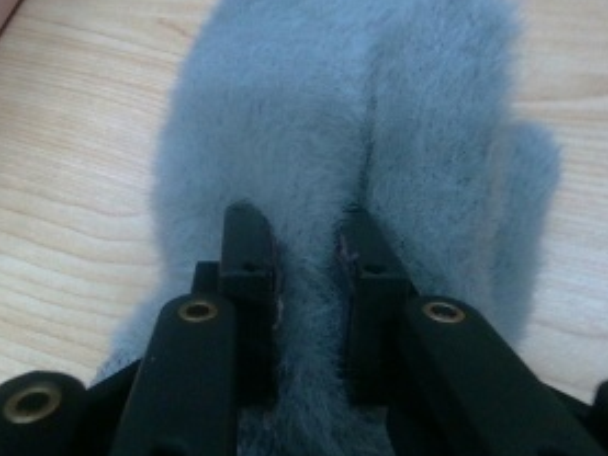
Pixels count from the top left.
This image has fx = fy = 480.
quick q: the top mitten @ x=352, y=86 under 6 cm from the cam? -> No.
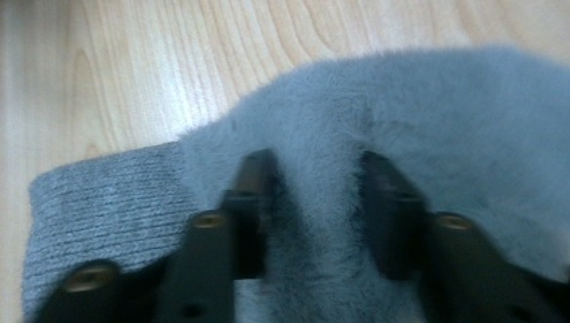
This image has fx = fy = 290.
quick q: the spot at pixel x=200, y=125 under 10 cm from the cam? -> No.
